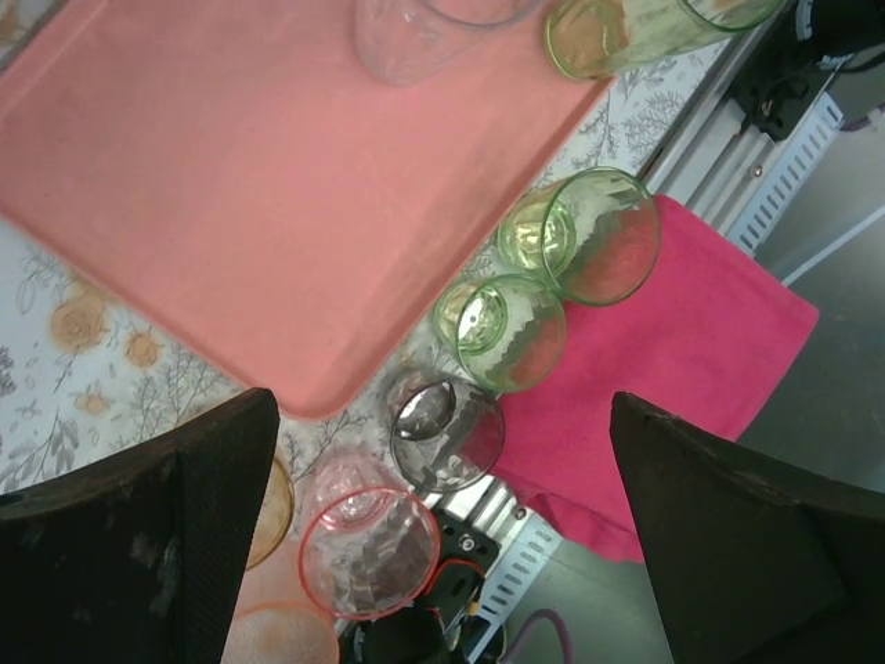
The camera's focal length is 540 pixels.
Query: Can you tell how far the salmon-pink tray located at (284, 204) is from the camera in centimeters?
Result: Approximately 35.1 centimetres
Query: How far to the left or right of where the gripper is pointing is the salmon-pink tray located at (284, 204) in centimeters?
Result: Left: 10.3 centimetres
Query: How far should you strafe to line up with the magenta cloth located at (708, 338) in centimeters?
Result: Right: 20.7 centimetres
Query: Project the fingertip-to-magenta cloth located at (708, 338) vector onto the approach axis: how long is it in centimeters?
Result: Approximately 18.8 centimetres
